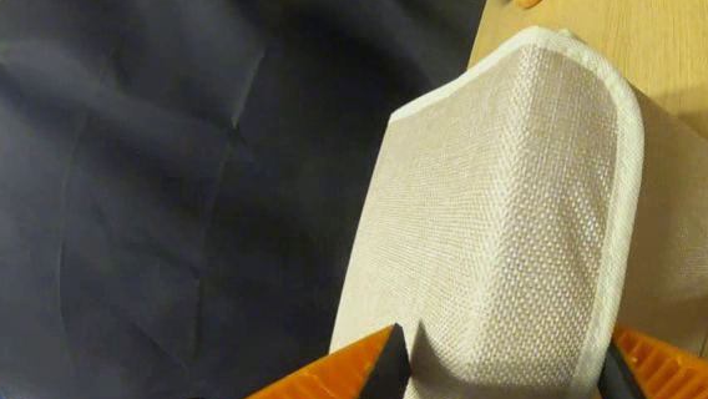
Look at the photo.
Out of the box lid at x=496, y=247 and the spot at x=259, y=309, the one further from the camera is the spot at x=259, y=309.
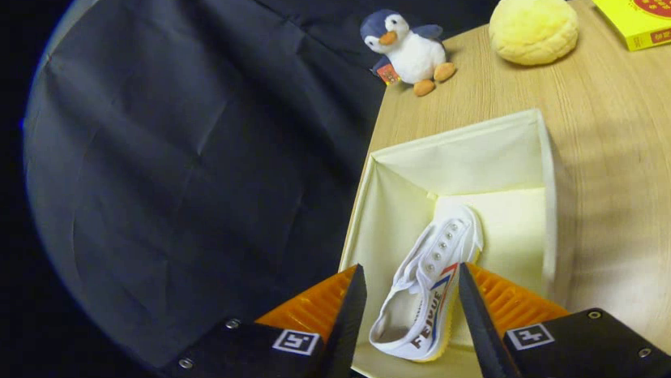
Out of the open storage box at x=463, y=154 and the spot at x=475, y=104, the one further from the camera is the spot at x=475, y=104.
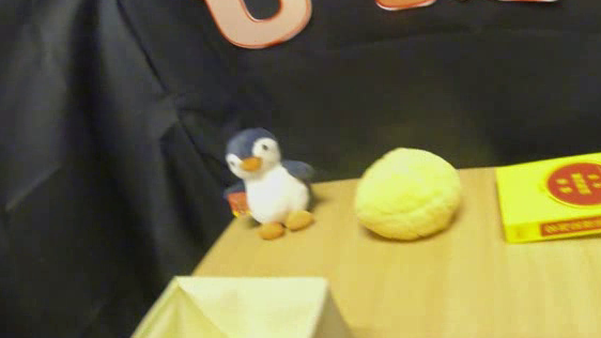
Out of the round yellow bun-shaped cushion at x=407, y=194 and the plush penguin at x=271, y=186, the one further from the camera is the plush penguin.
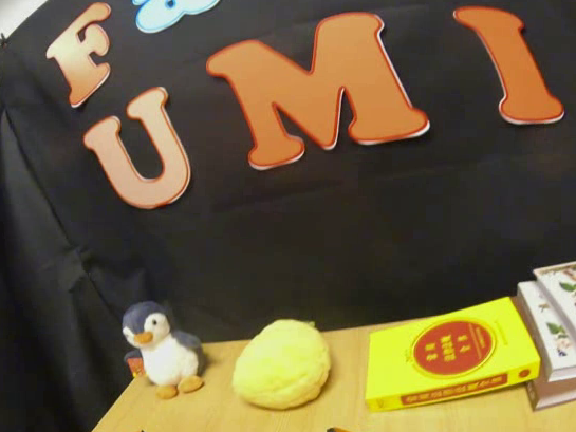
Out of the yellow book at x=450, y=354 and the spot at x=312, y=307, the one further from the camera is the spot at x=312, y=307.
